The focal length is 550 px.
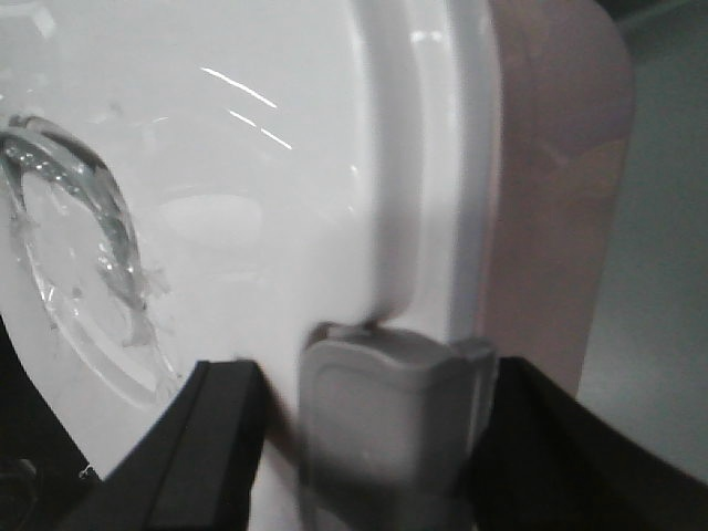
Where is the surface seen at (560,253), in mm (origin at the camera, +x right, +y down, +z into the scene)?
(39, 1, 104)

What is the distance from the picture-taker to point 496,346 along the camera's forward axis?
0.320ft

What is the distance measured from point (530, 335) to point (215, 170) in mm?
71

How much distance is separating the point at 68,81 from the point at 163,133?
0.050 meters

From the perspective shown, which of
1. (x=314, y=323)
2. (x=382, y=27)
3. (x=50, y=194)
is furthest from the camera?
(x=50, y=194)

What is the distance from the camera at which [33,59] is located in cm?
15.8

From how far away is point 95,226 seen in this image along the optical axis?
153 millimetres

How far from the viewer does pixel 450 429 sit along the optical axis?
85mm

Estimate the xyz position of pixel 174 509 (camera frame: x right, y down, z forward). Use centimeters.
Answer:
(-2.3, 3.3, 7.0)

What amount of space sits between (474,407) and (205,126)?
0.241ft

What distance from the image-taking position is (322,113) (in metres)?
0.087

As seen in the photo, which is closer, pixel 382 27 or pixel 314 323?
pixel 382 27

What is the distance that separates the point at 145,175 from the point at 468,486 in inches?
3.59

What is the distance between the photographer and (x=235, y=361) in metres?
0.117

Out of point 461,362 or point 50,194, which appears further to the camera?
point 50,194

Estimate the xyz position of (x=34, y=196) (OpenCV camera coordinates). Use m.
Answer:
(-0.107, -0.017, 0.186)

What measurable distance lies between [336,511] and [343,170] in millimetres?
60

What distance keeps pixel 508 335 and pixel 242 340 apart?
0.054 meters

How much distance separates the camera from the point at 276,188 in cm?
10.1

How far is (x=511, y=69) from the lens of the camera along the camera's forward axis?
0.272 feet

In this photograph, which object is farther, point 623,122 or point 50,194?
point 50,194

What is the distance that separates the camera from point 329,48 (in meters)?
0.083

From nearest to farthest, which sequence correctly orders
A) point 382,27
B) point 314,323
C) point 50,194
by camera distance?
1. point 382,27
2. point 314,323
3. point 50,194
